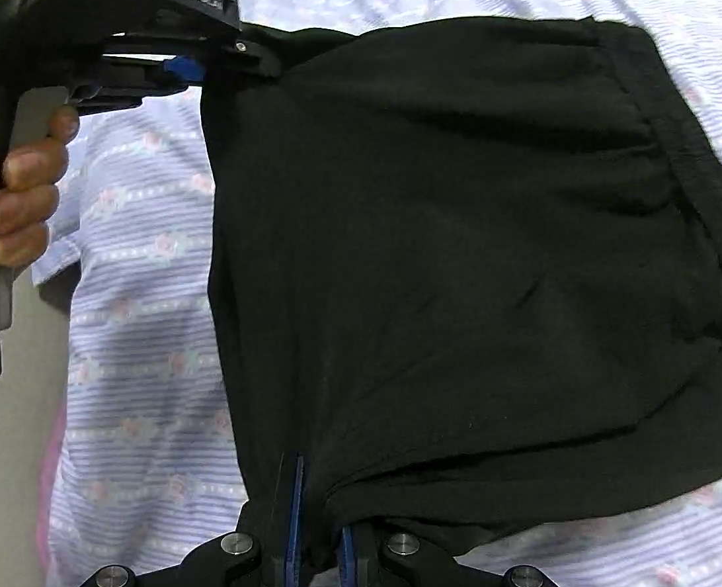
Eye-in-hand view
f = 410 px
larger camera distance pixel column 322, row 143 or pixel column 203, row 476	pixel column 203, row 476
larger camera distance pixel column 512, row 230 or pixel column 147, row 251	pixel column 147, row 251
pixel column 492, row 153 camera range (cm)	17.8
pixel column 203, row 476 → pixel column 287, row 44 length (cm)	28.1
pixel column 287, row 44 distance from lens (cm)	17.4
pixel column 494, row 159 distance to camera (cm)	17.7
